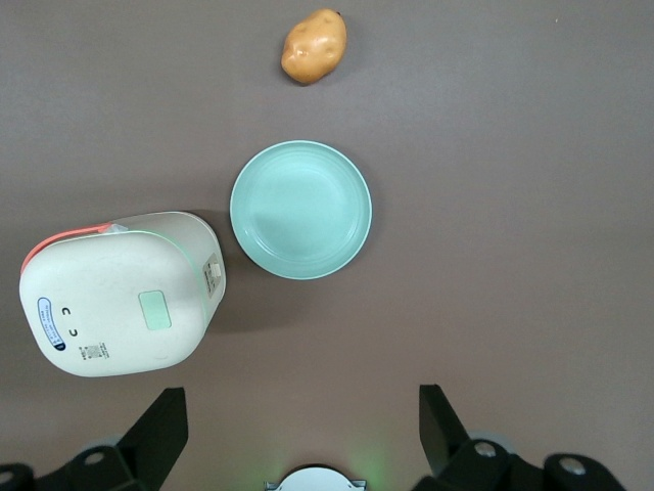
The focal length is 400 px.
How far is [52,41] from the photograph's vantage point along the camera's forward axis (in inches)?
20.10

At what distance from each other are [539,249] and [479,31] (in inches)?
12.85

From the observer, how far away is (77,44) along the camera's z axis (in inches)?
20.17

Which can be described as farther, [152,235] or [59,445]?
[59,445]

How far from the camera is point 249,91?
0.53 m

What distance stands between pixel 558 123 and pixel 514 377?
1.359 ft

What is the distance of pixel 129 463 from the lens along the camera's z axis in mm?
101

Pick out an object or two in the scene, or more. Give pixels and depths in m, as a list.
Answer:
- small pale green rectangle [154, 309]: 0.418 m

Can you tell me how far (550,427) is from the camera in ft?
2.28

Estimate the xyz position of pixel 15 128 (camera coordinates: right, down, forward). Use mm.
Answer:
(-436, -163, 539)

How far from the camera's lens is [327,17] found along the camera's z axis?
46.9 centimetres

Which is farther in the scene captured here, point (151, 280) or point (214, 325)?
point (214, 325)

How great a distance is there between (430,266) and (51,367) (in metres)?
0.64

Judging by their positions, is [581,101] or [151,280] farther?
[581,101]

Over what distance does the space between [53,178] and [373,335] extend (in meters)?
0.53

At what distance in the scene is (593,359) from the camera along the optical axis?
2.163 feet

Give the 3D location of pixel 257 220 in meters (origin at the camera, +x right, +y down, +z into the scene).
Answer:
(-0.108, -0.038, 0.574)

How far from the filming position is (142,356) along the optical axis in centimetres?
43.3
